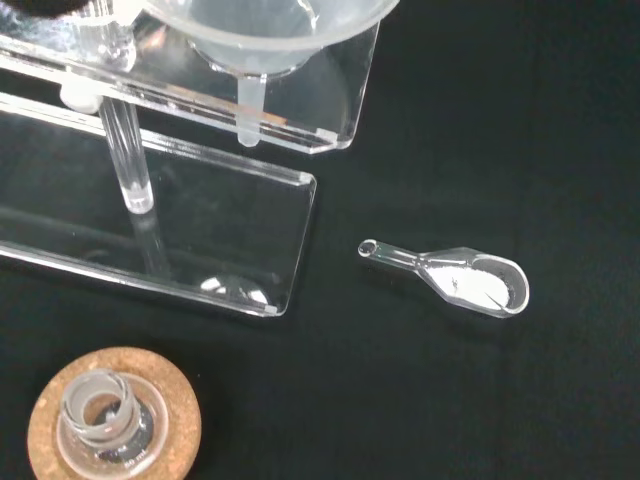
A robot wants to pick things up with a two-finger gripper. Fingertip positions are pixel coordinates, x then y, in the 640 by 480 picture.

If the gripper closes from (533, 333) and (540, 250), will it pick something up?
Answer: No

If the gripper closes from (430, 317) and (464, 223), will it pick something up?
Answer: Yes

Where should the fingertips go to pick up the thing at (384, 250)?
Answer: [[460, 316], [466, 232]]

